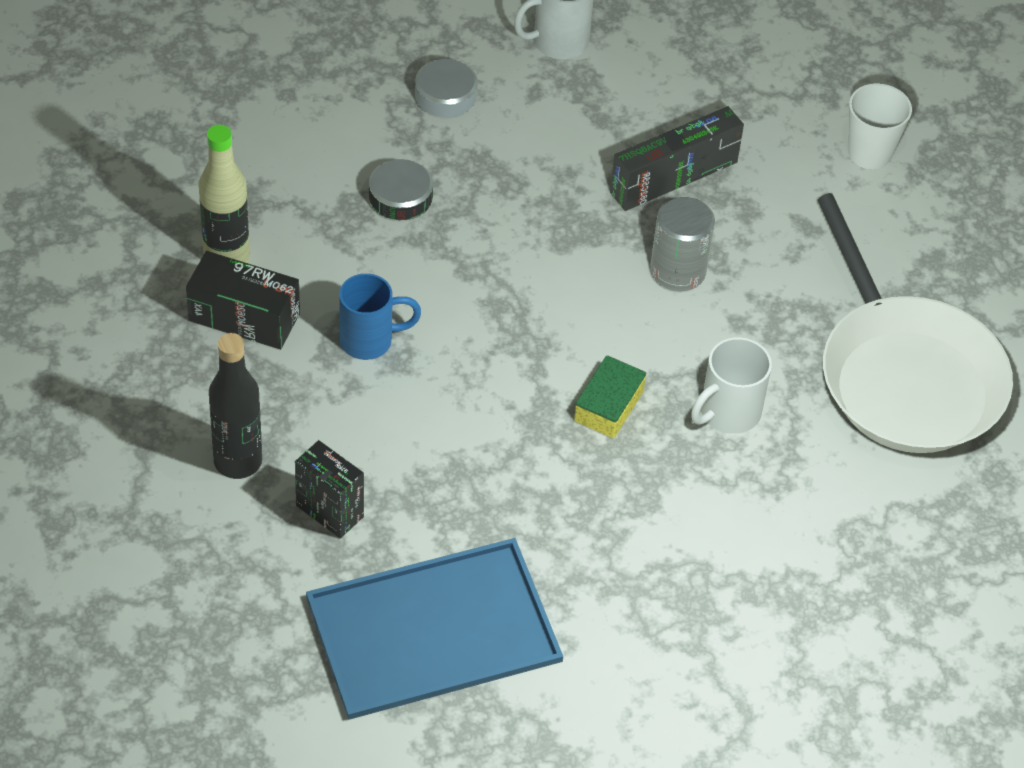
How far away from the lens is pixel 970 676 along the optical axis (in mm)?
3077

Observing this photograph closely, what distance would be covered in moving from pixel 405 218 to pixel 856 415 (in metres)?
0.649

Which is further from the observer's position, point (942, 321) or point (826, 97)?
point (826, 97)

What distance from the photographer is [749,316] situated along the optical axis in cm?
339.1

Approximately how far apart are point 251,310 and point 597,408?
45.1 cm

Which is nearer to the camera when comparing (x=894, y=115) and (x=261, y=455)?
(x=261, y=455)

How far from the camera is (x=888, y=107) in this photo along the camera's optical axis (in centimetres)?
354.5

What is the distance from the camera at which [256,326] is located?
10.826 feet

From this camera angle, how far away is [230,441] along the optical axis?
10.289 feet

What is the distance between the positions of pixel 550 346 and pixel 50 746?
0.827 meters

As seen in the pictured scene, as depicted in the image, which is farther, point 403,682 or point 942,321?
point 942,321

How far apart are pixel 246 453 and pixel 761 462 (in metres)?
0.637

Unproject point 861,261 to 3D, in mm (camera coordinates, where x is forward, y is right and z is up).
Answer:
(3384, 452, 158)

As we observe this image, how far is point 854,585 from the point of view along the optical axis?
3147mm

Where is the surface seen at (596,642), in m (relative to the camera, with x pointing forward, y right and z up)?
(3.081, 0.100, -0.304)

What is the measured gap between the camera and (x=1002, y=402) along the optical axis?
3279 millimetres

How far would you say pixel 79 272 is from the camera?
3382 mm
